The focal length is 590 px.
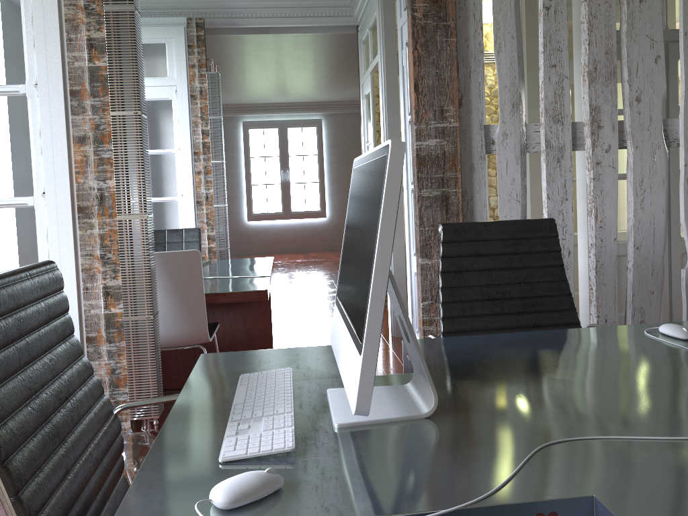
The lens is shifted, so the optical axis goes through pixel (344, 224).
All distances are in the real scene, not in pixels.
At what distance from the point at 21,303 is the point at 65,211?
1322mm

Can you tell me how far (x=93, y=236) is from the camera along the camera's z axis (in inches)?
90.9

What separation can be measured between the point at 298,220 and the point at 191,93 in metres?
6.80

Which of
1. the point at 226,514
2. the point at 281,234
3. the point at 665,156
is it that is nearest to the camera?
the point at 226,514

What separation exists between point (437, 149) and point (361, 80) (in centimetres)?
357

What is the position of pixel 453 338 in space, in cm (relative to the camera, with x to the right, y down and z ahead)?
(30, 31, 162)

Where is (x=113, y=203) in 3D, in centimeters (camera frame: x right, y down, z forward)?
(-90, -8, 231)

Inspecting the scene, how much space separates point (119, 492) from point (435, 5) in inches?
76.6

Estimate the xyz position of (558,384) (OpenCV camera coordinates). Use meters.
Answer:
(0.44, 0.33, 1.21)

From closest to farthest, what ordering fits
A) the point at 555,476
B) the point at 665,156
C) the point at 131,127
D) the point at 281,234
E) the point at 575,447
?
the point at 555,476 < the point at 575,447 < the point at 131,127 < the point at 665,156 < the point at 281,234

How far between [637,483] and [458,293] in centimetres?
123

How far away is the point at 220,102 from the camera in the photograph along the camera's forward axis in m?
5.37

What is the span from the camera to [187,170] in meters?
5.38

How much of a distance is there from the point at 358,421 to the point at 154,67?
17.4ft

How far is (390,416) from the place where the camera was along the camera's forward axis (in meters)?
1.06

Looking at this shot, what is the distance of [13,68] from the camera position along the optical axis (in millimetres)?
2289

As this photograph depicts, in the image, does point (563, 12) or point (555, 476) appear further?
point (563, 12)

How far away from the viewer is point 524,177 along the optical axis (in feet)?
7.97

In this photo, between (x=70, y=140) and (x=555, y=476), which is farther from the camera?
(x=70, y=140)

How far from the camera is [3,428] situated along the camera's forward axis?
930 mm

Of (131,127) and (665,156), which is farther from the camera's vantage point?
(665,156)

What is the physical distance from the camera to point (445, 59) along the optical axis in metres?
2.32

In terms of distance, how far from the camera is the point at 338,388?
49.2 inches
